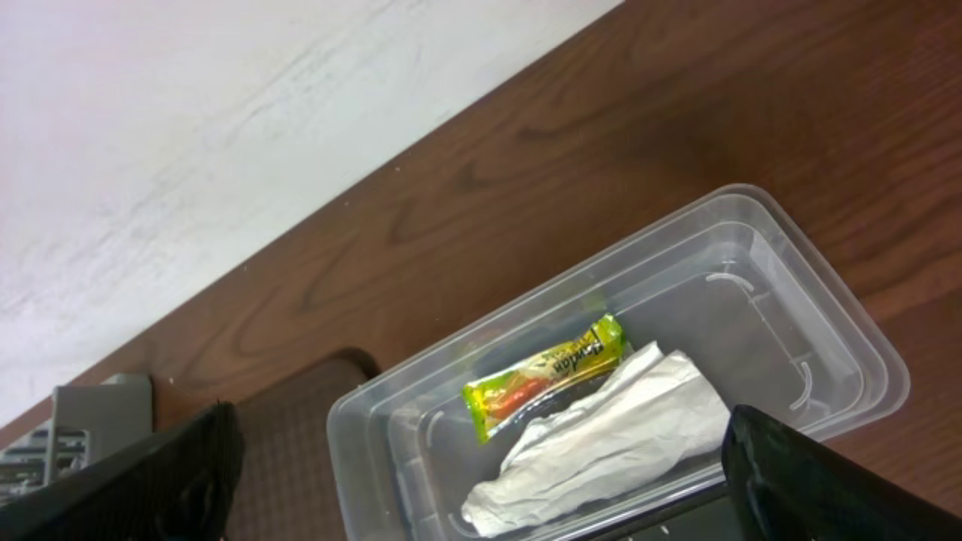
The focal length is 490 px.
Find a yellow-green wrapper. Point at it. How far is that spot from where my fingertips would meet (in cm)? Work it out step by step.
Where the fingertips would meet: at (475, 447), depth ≈ 9.5 cm
Yellow-green wrapper: at (582, 358), depth ≈ 35.4 cm
Ahead = object depth − fingertip depth = 35.4 − 9.5 = 25.9 cm
Right of the fingertips ≈ 7.7 cm
Down from the fingertips ≈ 3.1 cm
Total distance = √(ahead² + right² + down²) = √(25.9² + 7.7² + 3.1²) = 27.2 cm
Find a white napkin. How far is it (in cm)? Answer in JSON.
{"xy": [592, 451], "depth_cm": 33.0}
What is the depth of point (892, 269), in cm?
30.5
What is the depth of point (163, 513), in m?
0.075
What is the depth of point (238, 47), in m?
0.389
